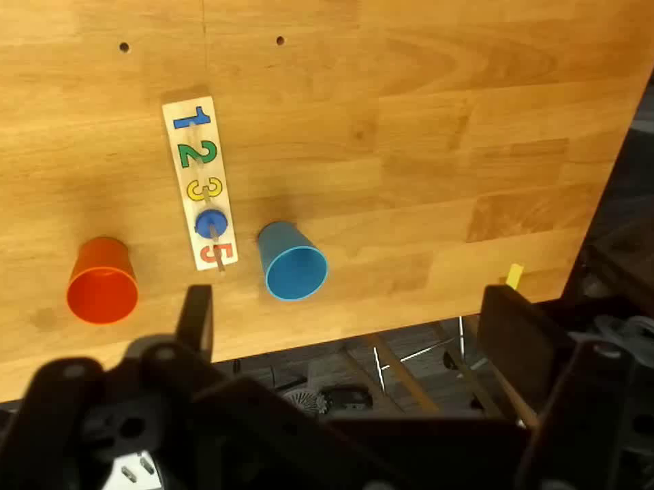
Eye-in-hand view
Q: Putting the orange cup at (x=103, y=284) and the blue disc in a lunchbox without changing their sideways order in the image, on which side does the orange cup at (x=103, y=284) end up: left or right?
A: left
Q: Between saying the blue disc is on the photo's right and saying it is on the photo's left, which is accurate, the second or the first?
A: the second
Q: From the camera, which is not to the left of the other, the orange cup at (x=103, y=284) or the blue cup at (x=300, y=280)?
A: the blue cup
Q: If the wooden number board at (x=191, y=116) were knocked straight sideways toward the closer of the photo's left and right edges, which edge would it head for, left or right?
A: left
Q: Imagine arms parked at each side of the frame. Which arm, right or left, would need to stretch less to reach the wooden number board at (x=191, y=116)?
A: left
